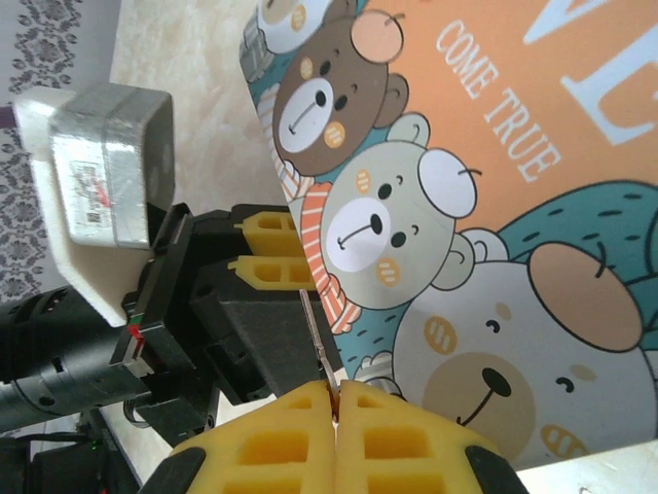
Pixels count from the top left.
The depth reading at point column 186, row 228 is 0.173 m.
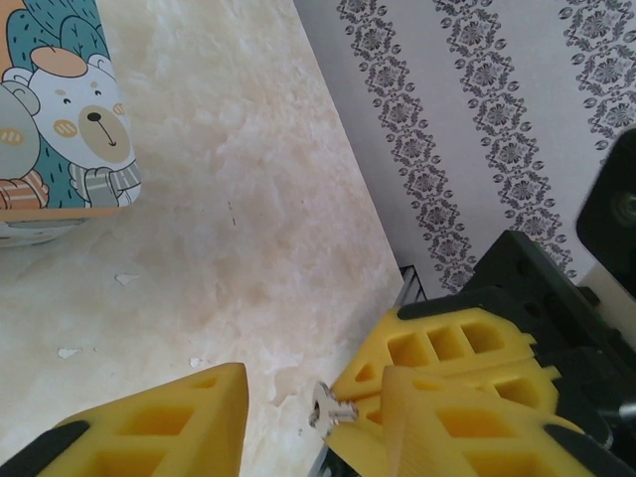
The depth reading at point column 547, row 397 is 0.104 m.
